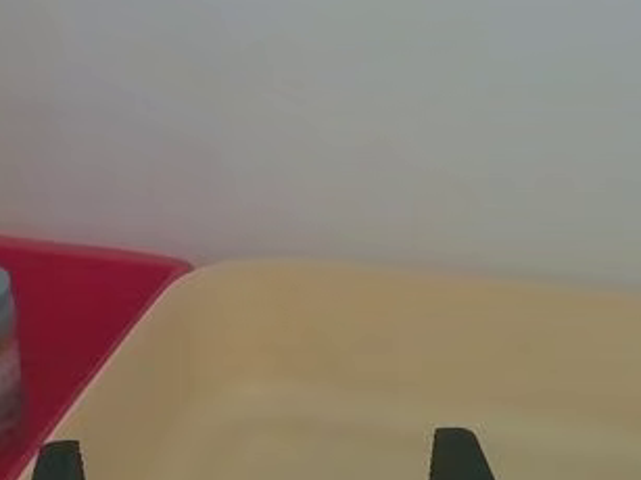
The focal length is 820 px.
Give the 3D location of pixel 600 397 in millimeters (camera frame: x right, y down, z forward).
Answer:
(128, 73, 390)

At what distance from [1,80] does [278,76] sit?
158 millimetres

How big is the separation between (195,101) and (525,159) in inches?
6.51

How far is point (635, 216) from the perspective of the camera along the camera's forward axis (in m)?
0.404

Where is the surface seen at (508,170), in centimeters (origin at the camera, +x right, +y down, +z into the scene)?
(8.8, -3.3, 40.8)

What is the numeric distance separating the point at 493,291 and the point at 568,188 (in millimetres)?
64

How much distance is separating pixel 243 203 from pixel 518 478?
0.636 ft

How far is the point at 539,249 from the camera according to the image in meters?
0.418

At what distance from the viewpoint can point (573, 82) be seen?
0.389m

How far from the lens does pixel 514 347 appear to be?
39.2 cm

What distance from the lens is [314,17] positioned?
39.9 cm

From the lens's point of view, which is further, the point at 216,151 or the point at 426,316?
the point at 216,151

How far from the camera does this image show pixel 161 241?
45.7 centimetres

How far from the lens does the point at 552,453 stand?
0.389 m

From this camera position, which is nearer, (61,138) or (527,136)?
(527,136)

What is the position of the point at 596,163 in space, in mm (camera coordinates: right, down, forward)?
(126, -34, 400)

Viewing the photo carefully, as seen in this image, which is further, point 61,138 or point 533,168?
point 61,138

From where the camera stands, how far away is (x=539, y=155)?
1.323 ft

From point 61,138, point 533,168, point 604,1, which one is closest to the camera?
point 604,1

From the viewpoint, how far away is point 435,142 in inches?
16.17

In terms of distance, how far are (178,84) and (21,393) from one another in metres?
0.175

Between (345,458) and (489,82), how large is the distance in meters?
0.187

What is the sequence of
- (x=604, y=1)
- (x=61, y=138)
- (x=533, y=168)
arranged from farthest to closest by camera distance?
(x=61, y=138), (x=533, y=168), (x=604, y=1)
